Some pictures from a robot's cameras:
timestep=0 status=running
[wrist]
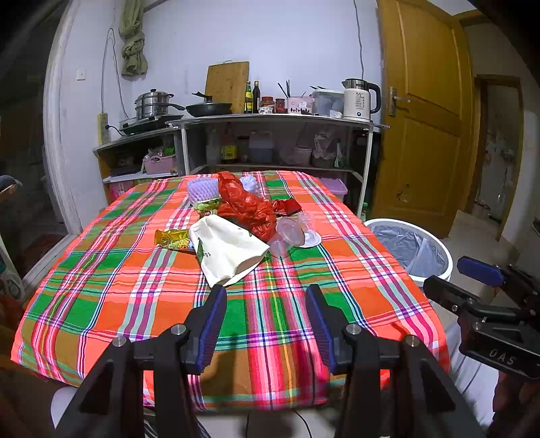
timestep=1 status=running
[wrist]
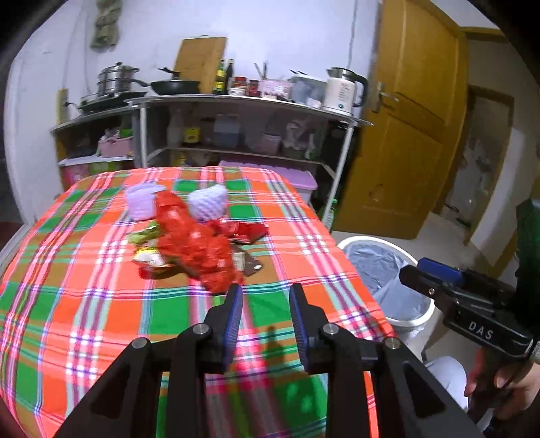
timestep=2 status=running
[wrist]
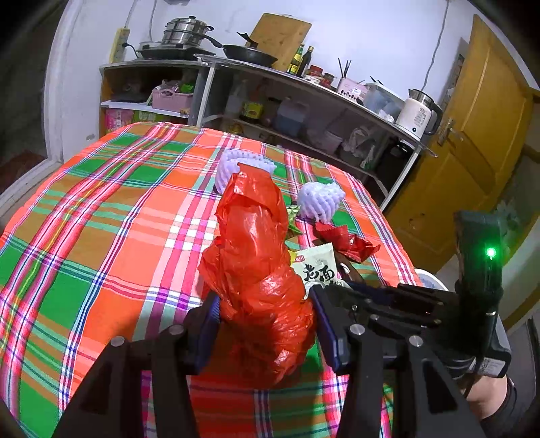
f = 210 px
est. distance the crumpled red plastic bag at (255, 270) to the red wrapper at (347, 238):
173mm
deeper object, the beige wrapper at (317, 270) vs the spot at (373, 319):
The beige wrapper at (317, 270)
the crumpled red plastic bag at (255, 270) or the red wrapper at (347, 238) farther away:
The red wrapper
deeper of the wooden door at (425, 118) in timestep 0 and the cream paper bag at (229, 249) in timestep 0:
The wooden door
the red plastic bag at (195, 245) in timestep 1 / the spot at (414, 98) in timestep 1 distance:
1359mm
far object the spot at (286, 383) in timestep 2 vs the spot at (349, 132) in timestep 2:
The spot at (349, 132) in timestep 2
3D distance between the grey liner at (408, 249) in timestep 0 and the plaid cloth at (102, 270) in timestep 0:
678mm
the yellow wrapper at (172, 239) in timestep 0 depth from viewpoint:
287mm
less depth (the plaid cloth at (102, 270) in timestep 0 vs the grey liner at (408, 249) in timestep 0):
The plaid cloth
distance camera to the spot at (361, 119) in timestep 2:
935mm
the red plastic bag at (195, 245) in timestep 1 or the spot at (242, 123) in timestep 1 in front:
The red plastic bag at (195, 245) in timestep 1
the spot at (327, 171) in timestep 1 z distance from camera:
1105mm
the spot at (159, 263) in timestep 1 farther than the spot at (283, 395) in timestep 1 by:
75mm
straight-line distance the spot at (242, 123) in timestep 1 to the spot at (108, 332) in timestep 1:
1304mm
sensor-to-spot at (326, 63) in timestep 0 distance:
1032mm
